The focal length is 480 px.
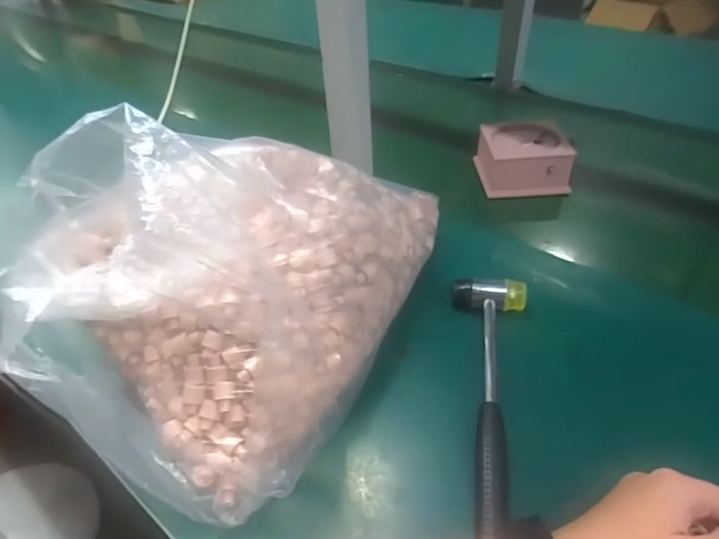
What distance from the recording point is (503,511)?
0.320 meters

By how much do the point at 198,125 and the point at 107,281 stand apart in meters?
1.348

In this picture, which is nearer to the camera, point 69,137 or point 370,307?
point 69,137

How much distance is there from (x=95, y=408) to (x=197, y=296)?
0.371 ft

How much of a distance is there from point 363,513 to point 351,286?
167 millimetres

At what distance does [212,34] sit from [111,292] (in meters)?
1.308

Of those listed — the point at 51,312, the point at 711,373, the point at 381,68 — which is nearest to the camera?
the point at 51,312

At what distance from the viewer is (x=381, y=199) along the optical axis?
46.1cm

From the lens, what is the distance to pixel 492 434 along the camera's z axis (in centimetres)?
36.0

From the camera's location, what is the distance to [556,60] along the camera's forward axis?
99.4 cm

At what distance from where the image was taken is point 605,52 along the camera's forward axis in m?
0.937

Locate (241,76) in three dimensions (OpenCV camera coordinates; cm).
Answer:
(-36.3, -58.8, 152.7)

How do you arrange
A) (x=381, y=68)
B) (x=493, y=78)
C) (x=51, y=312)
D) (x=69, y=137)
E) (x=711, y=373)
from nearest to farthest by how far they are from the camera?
(x=69, y=137), (x=51, y=312), (x=711, y=373), (x=493, y=78), (x=381, y=68)

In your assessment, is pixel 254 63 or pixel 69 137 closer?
pixel 69 137

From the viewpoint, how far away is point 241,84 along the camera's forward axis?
5.054ft

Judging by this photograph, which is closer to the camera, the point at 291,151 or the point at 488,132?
the point at 291,151

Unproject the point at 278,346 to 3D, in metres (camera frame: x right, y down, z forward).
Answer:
(-0.060, 0.058, 0.354)

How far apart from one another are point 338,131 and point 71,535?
1.082 meters

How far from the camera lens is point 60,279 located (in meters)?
0.361

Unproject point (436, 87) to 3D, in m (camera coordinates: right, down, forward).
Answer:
(0.155, -0.363, 0.991)

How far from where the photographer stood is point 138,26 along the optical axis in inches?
69.43

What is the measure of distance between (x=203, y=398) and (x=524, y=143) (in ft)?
1.705

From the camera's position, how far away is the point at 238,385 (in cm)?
35.0
